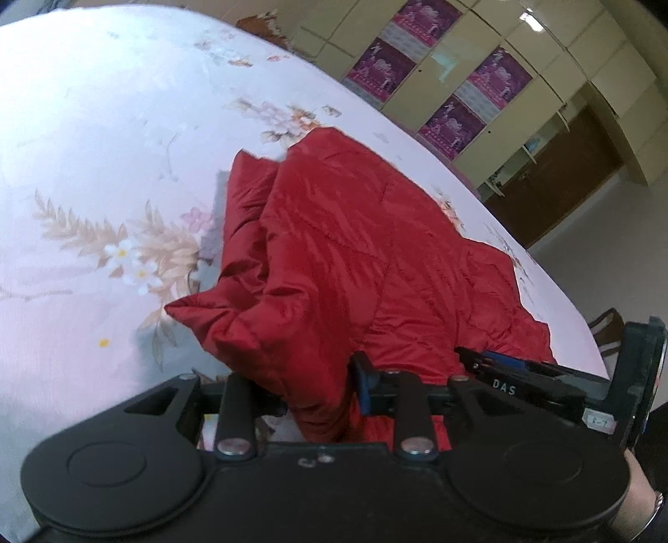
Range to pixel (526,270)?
25.8 inches

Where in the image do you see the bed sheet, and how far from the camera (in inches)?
(104,166), 6.3 inches

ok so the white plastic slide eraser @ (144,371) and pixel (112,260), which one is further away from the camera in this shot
not in the image

